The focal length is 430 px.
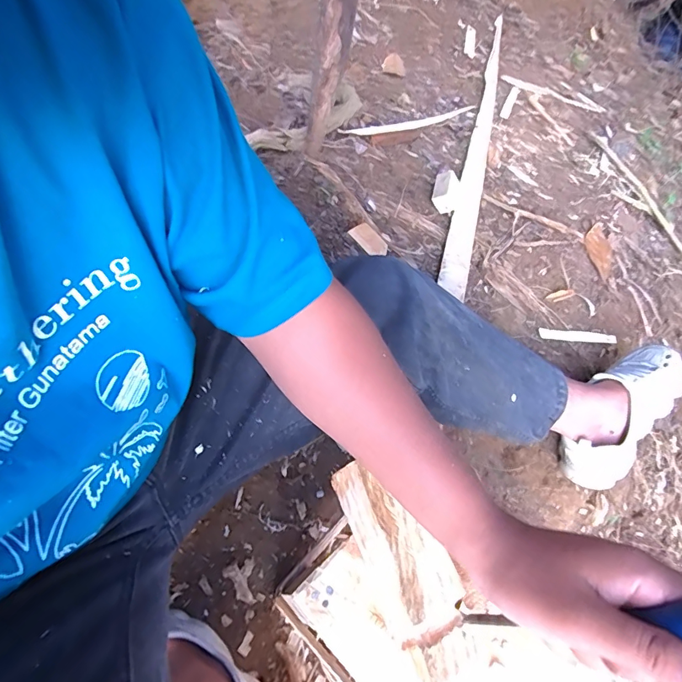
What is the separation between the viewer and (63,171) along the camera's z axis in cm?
19.6

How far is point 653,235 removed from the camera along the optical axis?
1.165m

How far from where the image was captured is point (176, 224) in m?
0.241

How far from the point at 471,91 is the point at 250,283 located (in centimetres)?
128.9

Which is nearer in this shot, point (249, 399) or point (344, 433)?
point (344, 433)

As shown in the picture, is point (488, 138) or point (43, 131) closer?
point (43, 131)

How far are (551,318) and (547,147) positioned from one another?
612 millimetres

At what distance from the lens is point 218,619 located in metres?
0.514

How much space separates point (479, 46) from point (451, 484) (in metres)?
1.674

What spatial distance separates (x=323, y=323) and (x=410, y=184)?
76.0cm

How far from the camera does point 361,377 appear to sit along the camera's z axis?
301 mm

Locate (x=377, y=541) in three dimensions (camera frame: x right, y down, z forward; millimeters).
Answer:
(30, 165, 356)

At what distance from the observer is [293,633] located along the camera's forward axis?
1.697 feet

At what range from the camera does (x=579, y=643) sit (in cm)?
22.2

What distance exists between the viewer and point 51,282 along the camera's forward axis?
21.2 centimetres

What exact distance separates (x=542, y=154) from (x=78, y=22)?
3.963ft

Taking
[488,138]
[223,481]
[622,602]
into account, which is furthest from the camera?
[488,138]

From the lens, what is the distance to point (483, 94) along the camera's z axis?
1.256 m

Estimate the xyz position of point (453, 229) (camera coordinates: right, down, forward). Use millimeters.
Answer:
(231, -229, 885)

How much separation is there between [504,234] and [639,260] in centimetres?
37.1

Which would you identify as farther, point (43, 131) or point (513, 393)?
point (513, 393)

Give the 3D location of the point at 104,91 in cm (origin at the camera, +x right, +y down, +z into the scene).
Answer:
(-10.5, -11.0, 19.1)

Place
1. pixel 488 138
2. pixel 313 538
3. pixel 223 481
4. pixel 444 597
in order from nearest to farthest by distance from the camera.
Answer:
pixel 444 597, pixel 223 481, pixel 313 538, pixel 488 138
